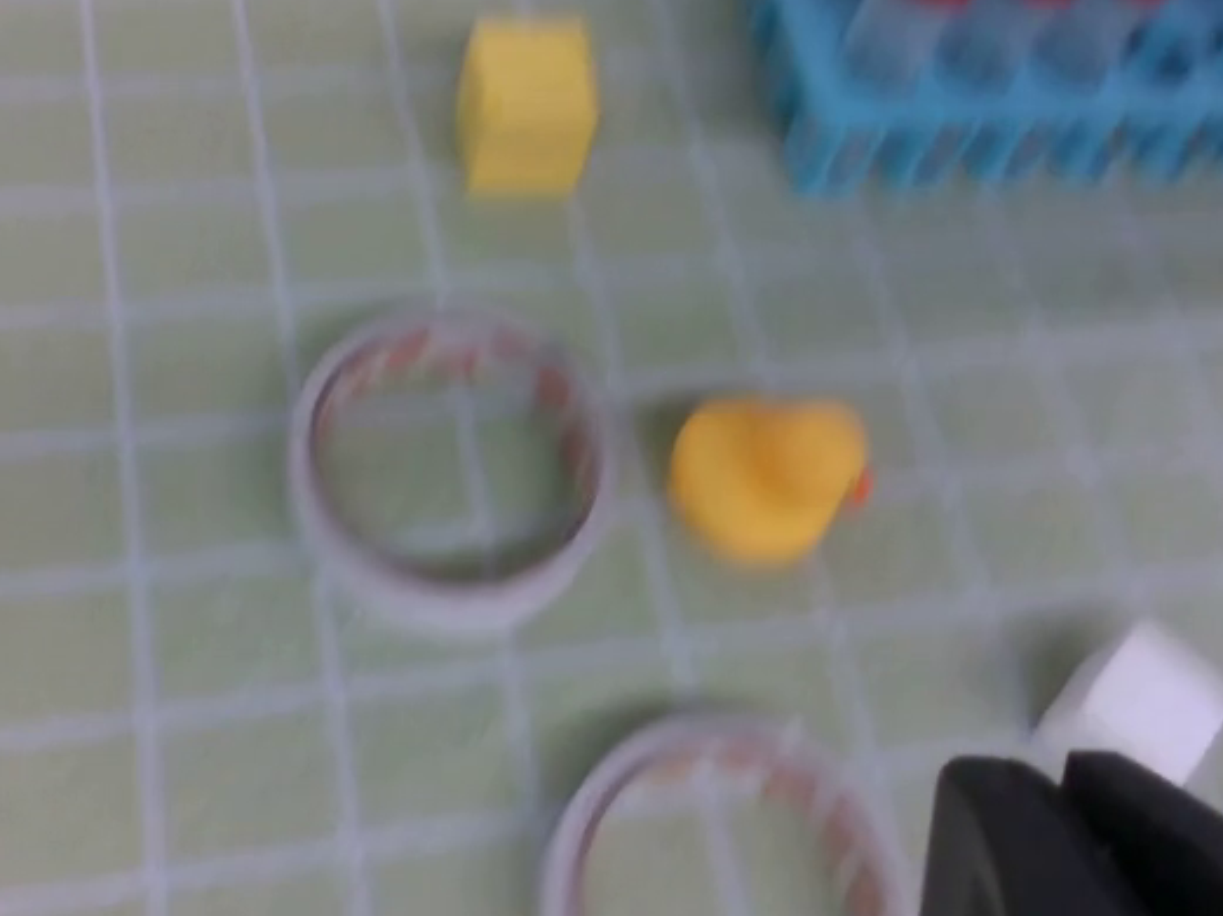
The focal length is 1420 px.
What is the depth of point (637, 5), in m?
0.54
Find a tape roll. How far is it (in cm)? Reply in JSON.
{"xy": [447, 344], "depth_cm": 44.7}
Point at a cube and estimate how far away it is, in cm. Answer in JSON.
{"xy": [526, 97], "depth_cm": 46.0}
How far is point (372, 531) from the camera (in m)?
0.42
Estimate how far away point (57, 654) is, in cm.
39.2
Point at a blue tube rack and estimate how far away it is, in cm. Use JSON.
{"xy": [1167, 118], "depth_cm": 45.5}
